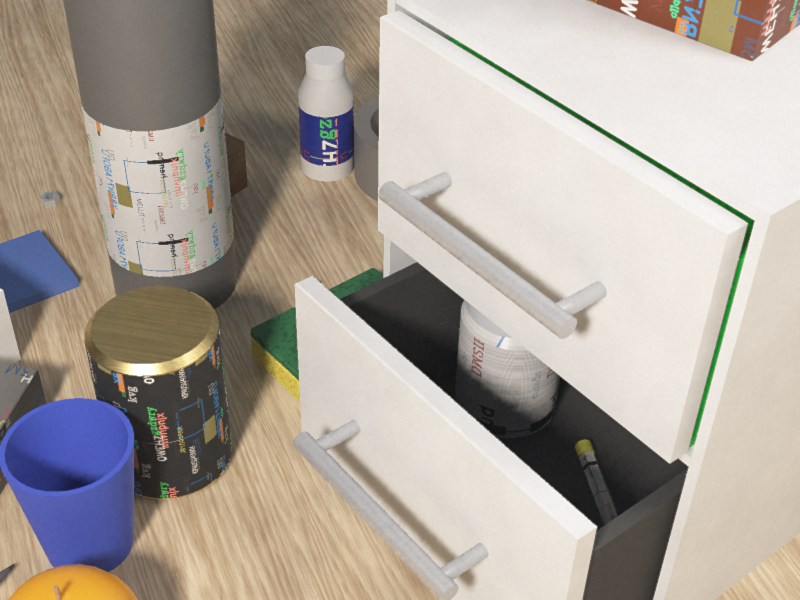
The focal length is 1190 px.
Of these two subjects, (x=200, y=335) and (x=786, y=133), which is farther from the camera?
(x=200, y=335)

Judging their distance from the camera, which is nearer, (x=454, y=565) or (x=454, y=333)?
(x=454, y=565)

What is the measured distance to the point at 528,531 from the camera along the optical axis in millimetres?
548

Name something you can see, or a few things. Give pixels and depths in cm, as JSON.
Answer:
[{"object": "bottle", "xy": [326, 116], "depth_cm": 91.8}, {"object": "cup", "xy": [72, 461], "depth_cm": 67.1}]

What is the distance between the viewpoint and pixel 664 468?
720 millimetres

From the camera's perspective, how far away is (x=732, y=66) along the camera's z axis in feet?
1.746

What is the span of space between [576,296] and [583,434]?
24.2 cm

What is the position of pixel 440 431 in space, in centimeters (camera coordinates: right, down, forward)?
(2.0, 6.4, 57.8)

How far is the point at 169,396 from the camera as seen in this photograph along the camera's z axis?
0.648 metres

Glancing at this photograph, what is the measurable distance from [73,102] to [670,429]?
69.5 cm

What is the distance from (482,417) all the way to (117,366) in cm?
22.3

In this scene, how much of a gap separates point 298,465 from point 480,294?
0.625 feet

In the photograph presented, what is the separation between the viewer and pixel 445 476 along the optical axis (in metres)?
0.592

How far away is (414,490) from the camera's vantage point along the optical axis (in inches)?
24.69

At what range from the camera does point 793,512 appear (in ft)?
2.184

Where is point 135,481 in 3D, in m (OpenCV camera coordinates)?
(-0.155, 0.106, 0.694)

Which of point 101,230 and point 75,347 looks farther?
point 101,230

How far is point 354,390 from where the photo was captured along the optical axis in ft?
2.091
